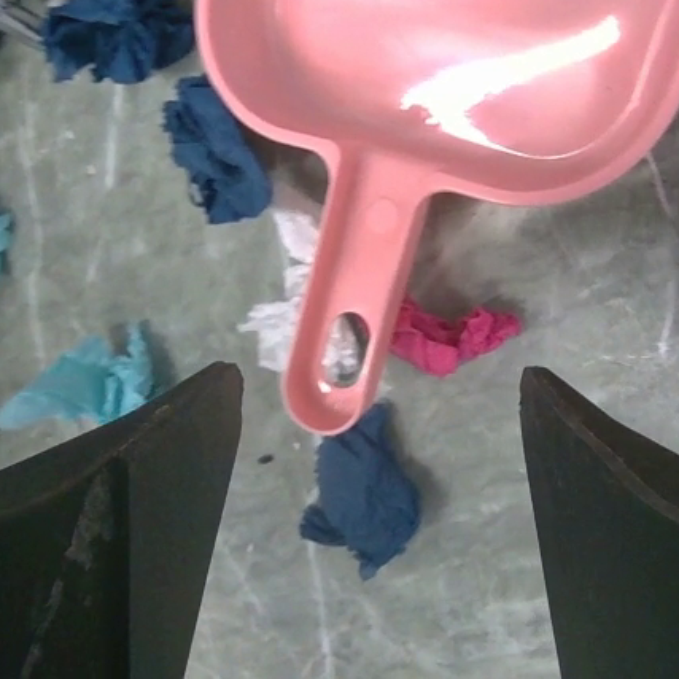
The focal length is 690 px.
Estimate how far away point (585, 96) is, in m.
0.191
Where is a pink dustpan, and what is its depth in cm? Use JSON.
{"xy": [465, 26], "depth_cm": 20.0}
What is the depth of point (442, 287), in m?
0.228
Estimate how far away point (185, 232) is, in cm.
26.4
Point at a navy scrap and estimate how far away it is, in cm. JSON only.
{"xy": [363, 488], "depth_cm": 24.1}
